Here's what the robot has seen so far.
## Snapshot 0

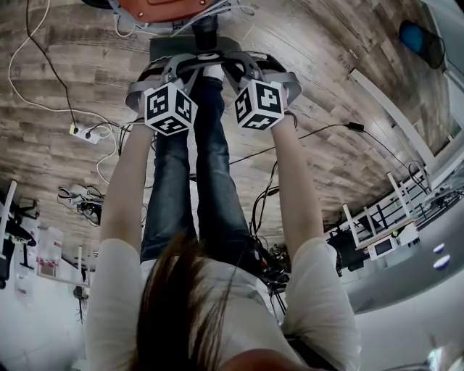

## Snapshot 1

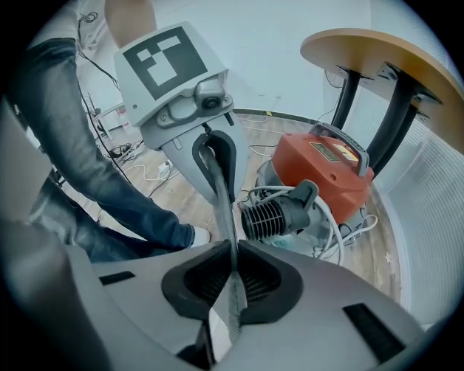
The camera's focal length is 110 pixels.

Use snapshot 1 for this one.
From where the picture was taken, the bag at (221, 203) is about 130 mm away.
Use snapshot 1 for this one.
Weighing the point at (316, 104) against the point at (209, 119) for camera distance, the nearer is the point at (209, 119).
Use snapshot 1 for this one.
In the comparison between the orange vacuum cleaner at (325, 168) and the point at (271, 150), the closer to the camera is the orange vacuum cleaner at (325, 168).
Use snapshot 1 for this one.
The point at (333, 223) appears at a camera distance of 112 mm.
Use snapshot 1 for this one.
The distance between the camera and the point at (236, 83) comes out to 1394 mm.
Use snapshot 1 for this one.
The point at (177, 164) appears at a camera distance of 112 mm.
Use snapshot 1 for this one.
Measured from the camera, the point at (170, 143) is 106 mm away.
